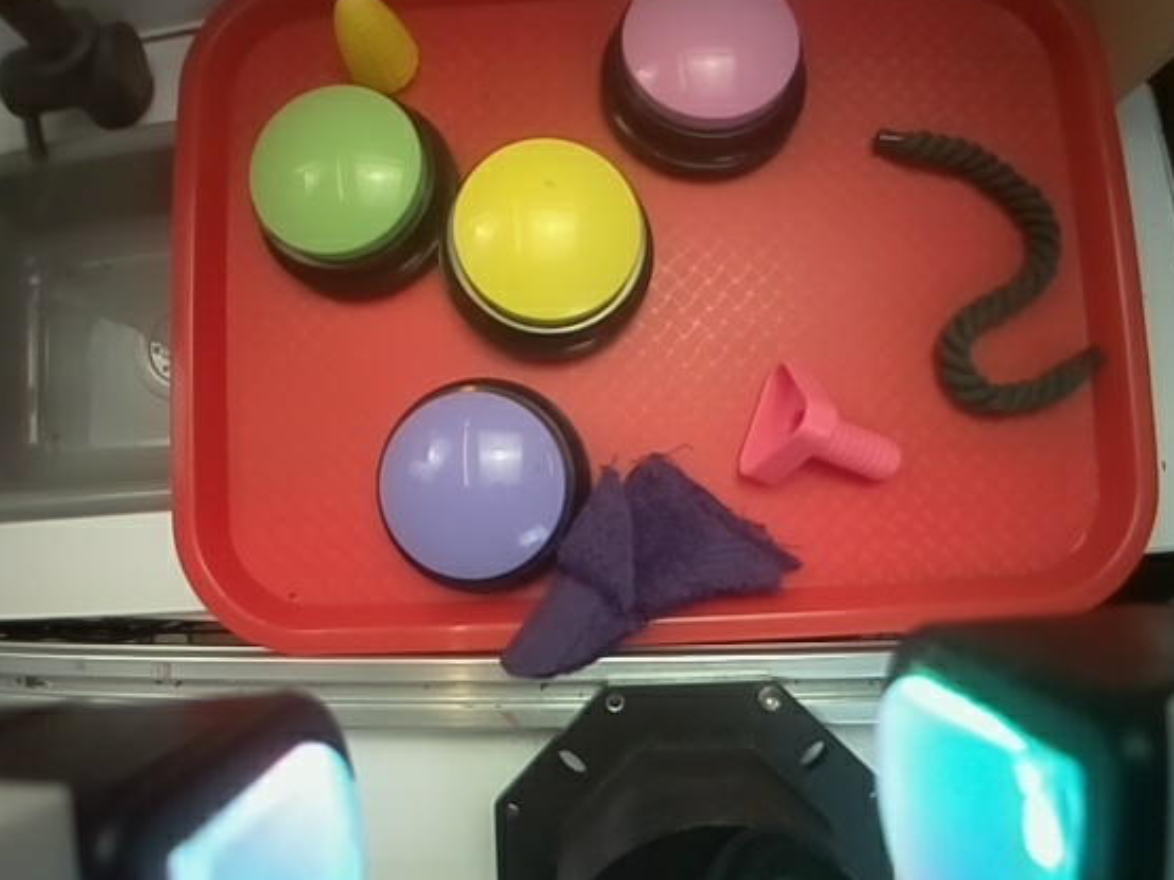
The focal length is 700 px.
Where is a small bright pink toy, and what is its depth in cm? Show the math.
Position in the image: (810, 433)
Endpoints: (752, 416), (900, 468)
Span in the image = √((900 - 752)² + (468 - 416)²) = 157 px
Actual span ≈ 6.2 cm
Distance from the camera = focal length · actual span / span in the image = 700 · 6.2 / 157 = 27.6 cm
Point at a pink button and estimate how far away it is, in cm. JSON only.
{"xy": [708, 54], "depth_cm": 27.2}
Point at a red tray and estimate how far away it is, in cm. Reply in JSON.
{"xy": [215, 478], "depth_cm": 28.4}
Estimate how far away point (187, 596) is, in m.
0.286
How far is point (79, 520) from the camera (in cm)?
28.8
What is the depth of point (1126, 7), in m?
0.270
